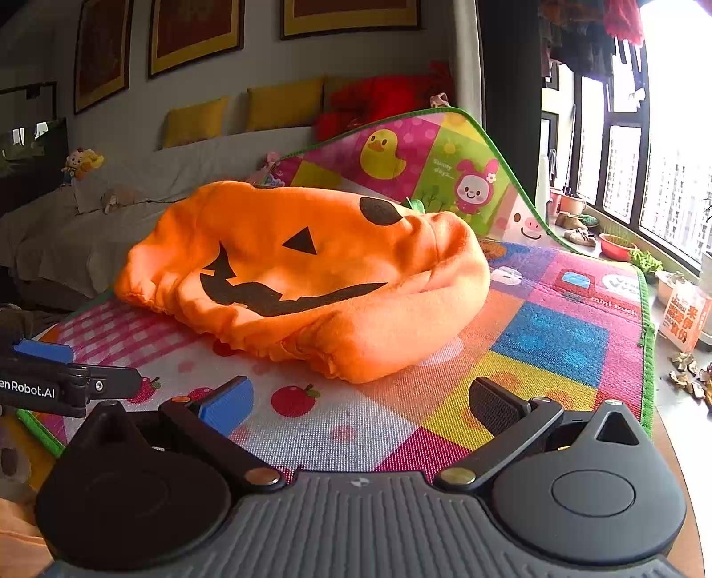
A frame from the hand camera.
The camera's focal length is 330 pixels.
What's the range from the camera to the spot at [488, 168]?
A) 30.5 cm B) 6.6 cm C) 65.5 cm D) 14.2 cm
C
Which has more distance from the camera: the spot at [357, 76] or the spot at [412, 314]?
A) the spot at [357, 76] B) the spot at [412, 314]
A
Of the two, the spot at [503, 452] and the spot at [429, 28], which is closest to the camera?
A) the spot at [429, 28] B) the spot at [503, 452]
B
distance the spot at [357, 76] and the spot at [291, 202]
A) 135.2 cm B) 229.2 cm
A
Depth-wise, which is further back, the spot at [609, 201] or the spot at [291, 202]?
A) the spot at [291, 202] B) the spot at [609, 201]
B
